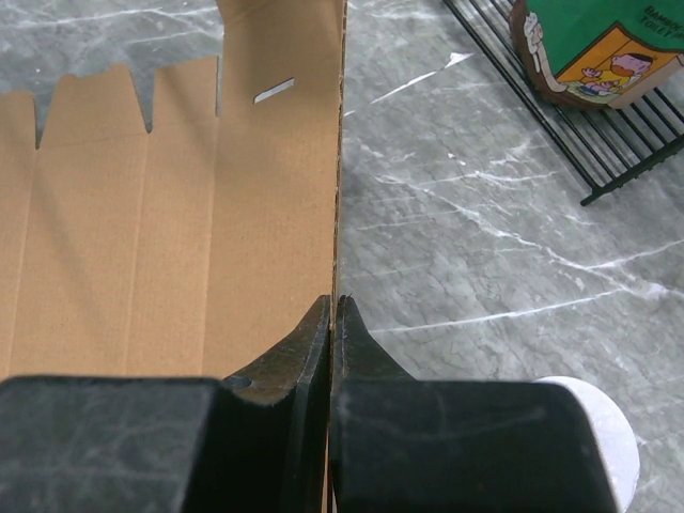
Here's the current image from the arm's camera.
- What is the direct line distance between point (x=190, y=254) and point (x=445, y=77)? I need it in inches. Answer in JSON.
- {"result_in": 9.6}
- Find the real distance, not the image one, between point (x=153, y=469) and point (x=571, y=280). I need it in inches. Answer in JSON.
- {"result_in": 12.6}
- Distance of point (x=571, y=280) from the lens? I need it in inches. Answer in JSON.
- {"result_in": 11.8}
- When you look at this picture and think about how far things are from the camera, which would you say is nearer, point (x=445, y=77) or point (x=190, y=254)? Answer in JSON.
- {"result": "point (x=190, y=254)"}
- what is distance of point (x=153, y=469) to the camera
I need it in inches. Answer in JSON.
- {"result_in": 1.2}
